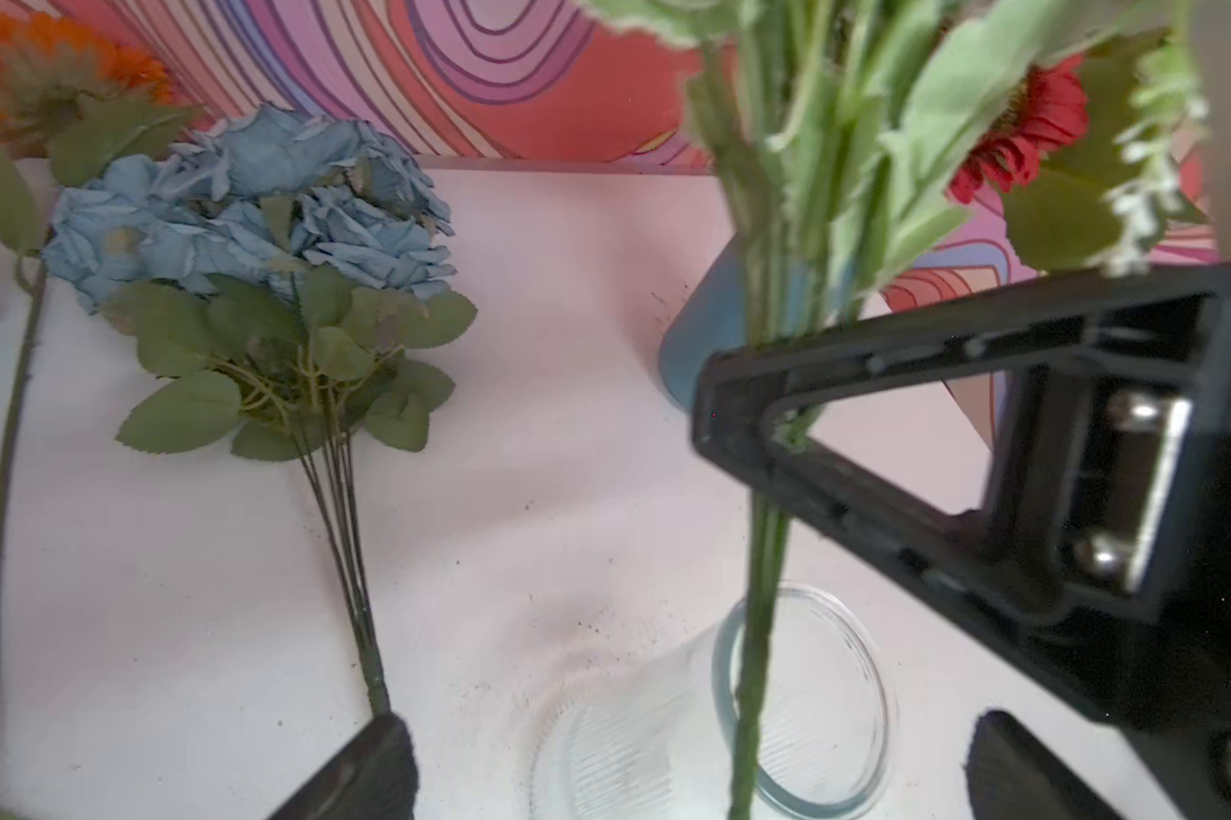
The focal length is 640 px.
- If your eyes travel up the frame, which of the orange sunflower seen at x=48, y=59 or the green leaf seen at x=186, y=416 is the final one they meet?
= the orange sunflower
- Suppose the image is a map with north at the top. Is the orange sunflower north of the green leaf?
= yes
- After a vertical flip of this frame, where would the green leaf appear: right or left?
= left
